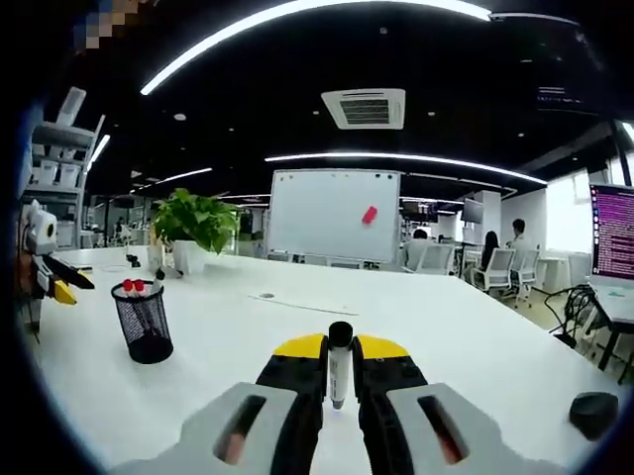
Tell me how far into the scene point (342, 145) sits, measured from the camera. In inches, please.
150.5
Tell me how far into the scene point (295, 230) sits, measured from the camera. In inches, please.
57.6
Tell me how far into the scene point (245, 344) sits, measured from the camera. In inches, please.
11.4
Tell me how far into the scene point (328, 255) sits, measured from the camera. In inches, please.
55.4
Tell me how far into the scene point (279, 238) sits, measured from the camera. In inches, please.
58.7
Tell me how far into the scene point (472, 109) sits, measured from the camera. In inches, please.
75.9
